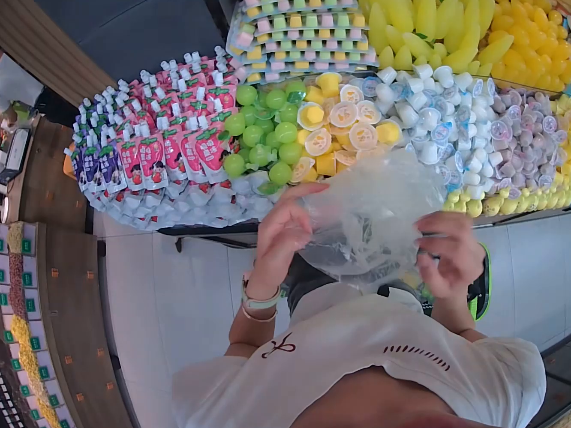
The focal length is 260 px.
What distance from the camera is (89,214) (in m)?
1.786

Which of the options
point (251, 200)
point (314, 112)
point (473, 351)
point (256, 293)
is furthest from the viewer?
point (251, 200)

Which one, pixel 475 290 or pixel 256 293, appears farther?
pixel 475 290

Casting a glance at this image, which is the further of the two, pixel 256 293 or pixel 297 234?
pixel 256 293

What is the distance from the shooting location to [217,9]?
39.7cm

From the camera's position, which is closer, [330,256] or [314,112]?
[330,256]

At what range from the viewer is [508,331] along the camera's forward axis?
1118 mm

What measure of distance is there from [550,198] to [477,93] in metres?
0.453

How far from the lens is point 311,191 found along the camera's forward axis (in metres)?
0.305

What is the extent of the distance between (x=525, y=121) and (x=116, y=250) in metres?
2.345

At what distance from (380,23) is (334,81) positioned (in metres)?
0.157

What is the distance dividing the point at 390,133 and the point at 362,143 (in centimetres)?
6.0

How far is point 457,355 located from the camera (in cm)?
20.8

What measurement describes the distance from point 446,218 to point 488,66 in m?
0.481

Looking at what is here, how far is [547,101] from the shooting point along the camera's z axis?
0.393 m

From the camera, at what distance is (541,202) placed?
1.656 feet

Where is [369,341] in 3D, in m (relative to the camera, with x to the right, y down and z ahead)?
(0.091, 0.147, 0.264)

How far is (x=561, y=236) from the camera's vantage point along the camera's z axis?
3.766 ft

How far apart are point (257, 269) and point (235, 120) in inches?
12.64

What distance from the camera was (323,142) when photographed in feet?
1.635

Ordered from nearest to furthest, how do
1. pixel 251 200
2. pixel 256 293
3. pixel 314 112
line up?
pixel 256 293
pixel 314 112
pixel 251 200

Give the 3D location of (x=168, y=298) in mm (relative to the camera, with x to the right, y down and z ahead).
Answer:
(-781, 557, 1543)

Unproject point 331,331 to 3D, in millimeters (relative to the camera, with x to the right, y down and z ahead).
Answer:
(52, 142, 291)
